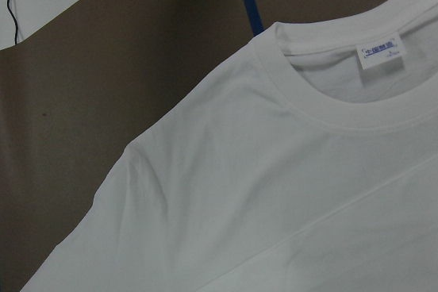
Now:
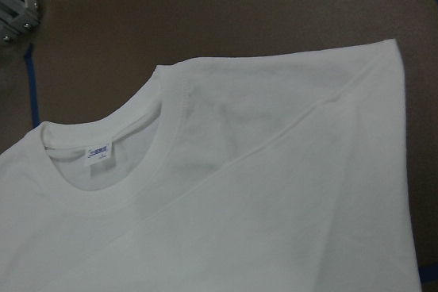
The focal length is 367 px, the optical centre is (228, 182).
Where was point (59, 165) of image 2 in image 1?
[306, 75]
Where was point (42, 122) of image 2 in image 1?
[270, 24]
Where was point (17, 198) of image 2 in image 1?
[244, 121]
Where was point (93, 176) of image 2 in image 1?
[366, 84]
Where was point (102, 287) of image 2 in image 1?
[405, 225]
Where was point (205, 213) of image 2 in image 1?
out of view
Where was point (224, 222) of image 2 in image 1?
out of view
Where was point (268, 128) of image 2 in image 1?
out of view
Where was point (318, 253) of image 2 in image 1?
out of view
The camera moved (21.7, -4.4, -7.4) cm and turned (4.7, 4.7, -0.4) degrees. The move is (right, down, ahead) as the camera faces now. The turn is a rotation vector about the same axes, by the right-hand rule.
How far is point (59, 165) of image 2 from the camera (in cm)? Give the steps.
Match in image 1: (306, 75)
Lens distortion: small
Without the rotation = (306, 75) rotated by (-4.7, -4.7, 0.4) degrees = (274, 109)
Disparity in x = 274 − 59 = 215 px
Pixels from centre = 274 − 228 = 46 px
Depth = (focal length × move right − pixels from centre × move ahead) / disparity = (367 × 21.7 − 46 × (-7.4)) / 215 = (7963.9 − (-340.4)) / 215 = 8304.3 / 215 = 38.6 cm
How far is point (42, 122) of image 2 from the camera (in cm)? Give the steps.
Match in image 1: (270, 24)
Lens distortion: small
Without the rotation = (270, 24) rotated by (-4.7, -4.7, 0.4) degrees = (240, 60)
Disparity in x = 240 − 42 = 198 px
Pixels from centre = 240 − 228 = 12 px
Depth = (focal length × move right − pixels from centre × move ahead) / disparity = (367 × 21.7 − 12 × (-7.4)) / 198 = (7963.9 − (-88.8)) / 198 = 8052.7 / 198 = 40.7 cm
